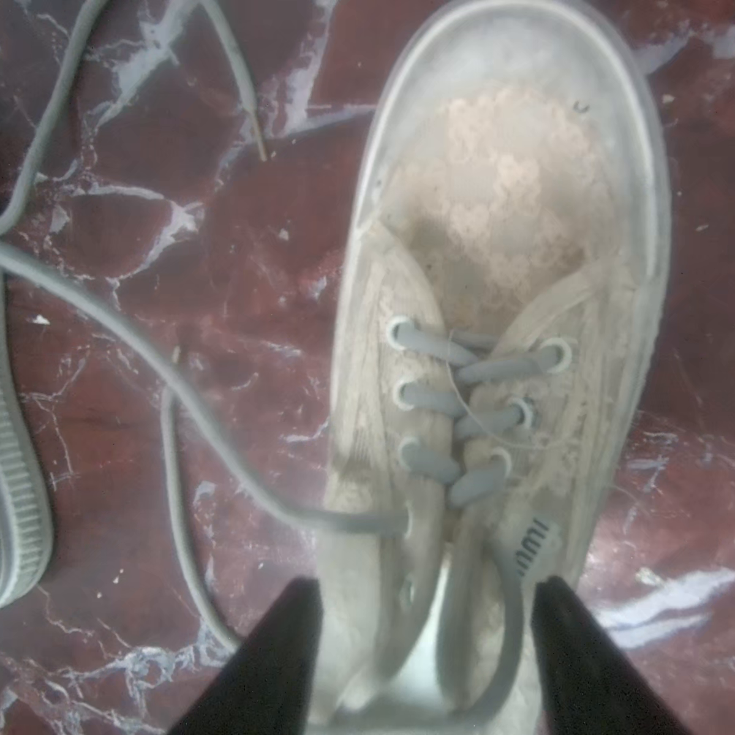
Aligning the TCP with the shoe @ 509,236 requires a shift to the right.
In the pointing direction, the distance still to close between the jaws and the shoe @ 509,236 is 62 mm.
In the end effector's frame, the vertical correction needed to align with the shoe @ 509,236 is 64 mm up.
